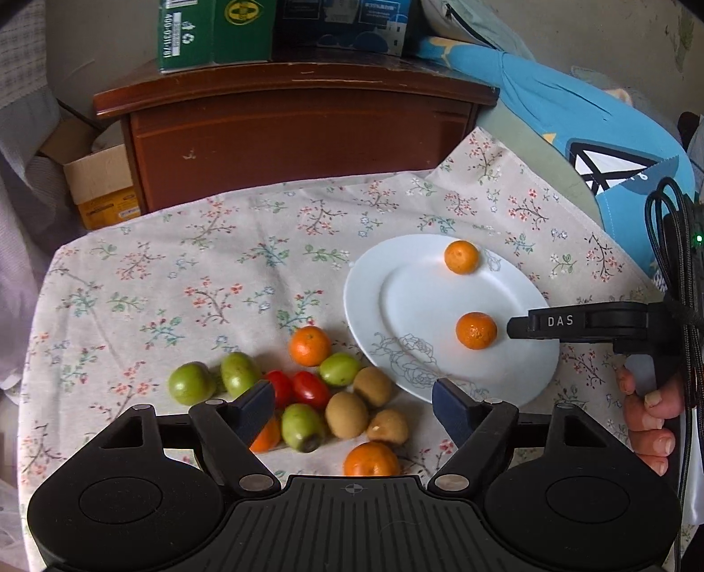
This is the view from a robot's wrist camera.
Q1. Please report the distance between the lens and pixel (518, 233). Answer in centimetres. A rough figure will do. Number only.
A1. 40

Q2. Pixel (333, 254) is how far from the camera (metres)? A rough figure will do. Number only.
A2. 0.34

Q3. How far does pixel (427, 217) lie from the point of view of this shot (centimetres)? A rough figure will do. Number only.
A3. 39

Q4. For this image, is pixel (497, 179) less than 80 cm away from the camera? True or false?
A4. true

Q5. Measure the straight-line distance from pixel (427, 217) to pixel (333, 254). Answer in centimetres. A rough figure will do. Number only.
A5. 13

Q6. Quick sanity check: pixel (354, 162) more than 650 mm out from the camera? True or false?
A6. false

